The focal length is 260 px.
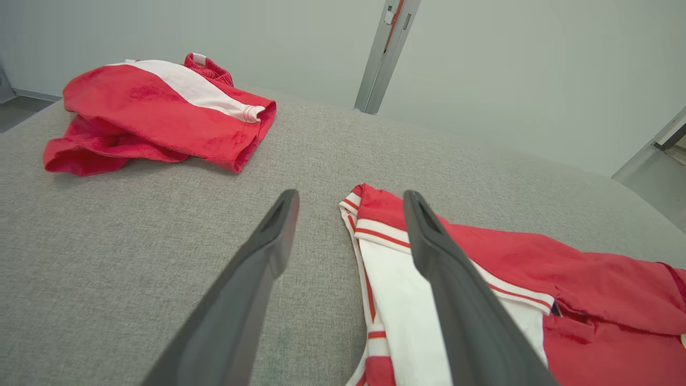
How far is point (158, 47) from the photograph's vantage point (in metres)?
0.629

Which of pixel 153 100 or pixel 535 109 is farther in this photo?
pixel 535 109

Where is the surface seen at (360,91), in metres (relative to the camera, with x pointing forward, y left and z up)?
(0.718, -0.053, 0.257)

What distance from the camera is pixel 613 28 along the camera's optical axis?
24.39 inches

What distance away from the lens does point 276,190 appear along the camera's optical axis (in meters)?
0.244

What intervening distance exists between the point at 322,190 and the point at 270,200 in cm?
5.2

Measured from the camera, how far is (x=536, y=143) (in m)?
0.840

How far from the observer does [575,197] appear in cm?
40.2

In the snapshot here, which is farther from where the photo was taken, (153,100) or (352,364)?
(153,100)

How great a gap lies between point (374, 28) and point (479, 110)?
0.388 metres

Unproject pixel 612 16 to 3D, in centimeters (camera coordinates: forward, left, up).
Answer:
(60.3, -67.6, 42.1)

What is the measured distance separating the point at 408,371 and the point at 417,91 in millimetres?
708

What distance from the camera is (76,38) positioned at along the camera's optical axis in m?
0.605

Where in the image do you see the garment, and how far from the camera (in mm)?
(590, 278), 241 mm

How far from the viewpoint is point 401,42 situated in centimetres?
63.8

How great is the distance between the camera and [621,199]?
0.472 metres

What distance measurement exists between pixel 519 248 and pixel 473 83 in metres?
0.614

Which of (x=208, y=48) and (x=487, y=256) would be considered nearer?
(x=487, y=256)
